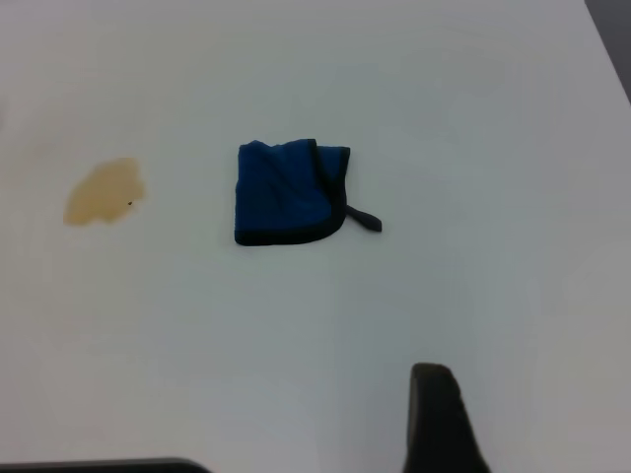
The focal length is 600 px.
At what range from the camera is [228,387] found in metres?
0.478

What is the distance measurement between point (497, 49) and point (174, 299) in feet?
1.499

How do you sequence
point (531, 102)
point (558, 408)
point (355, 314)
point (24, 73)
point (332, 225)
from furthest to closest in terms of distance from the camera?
point (24, 73) → point (531, 102) → point (332, 225) → point (355, 314) → point (558, 408)

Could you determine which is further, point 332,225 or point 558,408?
point 332,225

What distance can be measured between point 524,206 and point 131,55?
18.77 inches

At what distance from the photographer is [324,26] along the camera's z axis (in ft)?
2.391

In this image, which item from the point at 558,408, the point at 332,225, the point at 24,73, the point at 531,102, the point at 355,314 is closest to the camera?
the point at 558,408

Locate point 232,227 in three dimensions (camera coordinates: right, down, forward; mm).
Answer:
(-74, -14, 567)

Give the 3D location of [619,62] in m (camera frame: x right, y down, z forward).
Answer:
(0.351, -0.204, 0.686)

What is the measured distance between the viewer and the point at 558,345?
481mm

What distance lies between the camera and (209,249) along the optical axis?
55.4 cm

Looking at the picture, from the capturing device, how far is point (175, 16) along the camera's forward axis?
2.472 feet

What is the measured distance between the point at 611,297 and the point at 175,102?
1.563 feet

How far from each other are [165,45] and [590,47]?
49.0 cm

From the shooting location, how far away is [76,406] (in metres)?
0.479

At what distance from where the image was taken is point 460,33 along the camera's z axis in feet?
2.321

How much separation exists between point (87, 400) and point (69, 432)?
2.6 centimetres

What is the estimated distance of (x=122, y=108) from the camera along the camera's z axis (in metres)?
0.665

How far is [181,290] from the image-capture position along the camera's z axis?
1.745 ft

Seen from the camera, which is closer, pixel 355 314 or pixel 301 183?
pixel 355 314

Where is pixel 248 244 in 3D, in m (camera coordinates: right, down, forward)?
(-0.057, 0.003, 0.554)

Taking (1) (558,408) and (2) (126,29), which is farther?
(2) (126,29)

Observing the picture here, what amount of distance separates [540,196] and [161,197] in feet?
1.193
